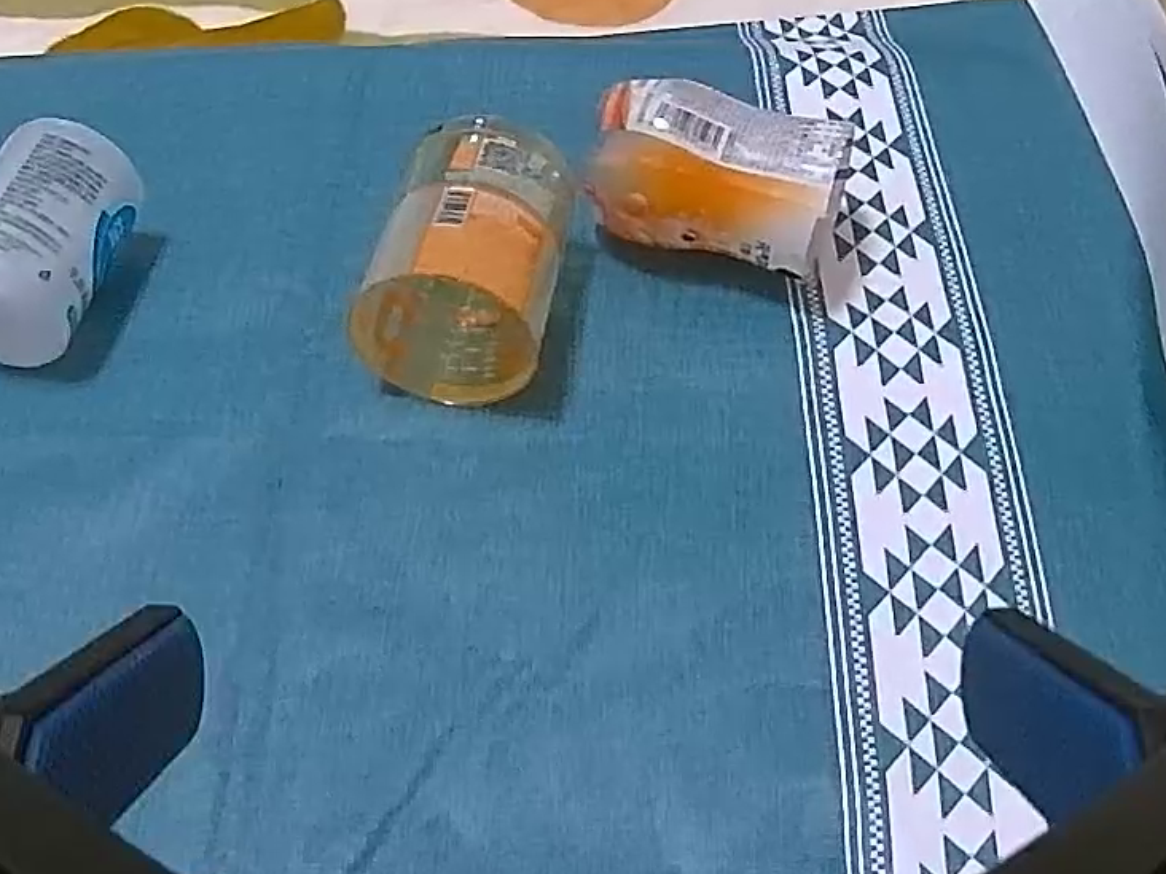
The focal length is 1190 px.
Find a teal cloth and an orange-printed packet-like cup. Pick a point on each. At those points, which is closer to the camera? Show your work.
Teal cloth: at (551, 663), depth ≈ 33.1 cm
Orange-printed packet-like cup: at (693, 166), depth ≈ 38.6 cm
Compare the depths: 33.1 < 38.6
Closer to the camera: teal cloth
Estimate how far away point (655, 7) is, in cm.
83.7
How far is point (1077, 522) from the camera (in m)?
0.350
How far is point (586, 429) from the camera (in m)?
0.382
